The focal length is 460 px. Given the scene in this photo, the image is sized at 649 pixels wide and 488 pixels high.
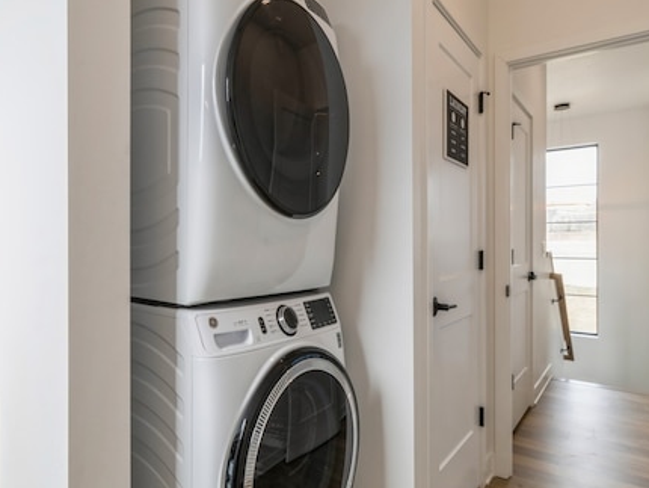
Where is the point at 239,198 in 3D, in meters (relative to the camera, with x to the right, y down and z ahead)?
(-0.21, -0.11, 1.13)

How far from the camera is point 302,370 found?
123 centimetres

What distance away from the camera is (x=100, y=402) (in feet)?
2.87

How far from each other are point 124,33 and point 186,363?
0.74m

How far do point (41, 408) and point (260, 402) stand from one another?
48 cm

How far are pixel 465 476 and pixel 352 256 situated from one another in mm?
1197

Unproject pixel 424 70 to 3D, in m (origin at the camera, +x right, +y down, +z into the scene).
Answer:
(0.33, -0.59, 1.65)

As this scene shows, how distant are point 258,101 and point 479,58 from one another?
1584 millimetres

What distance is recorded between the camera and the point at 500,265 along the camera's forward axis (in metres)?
2.45

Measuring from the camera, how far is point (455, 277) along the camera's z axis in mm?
1983

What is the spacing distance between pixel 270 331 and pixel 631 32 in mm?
2073

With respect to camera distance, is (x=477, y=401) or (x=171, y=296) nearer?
(x=171, y=296)

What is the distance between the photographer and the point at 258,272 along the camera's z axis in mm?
1223

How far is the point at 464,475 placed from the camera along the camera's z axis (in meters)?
2.09

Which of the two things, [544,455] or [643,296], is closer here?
[544,455]

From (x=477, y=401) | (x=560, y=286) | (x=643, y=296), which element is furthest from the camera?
(x=643, y=296)

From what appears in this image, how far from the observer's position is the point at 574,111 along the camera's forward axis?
5.41 metres

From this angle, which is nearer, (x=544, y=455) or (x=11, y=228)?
(x=11, y=228)

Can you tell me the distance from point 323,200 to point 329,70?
0.39m

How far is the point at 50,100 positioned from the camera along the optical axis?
33.9 inches

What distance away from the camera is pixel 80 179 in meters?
0.84

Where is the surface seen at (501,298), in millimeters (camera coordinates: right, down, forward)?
(875, 277, 2441)

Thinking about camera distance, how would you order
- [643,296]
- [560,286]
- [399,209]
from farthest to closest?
[643,296]
[560,286]
[399,209]
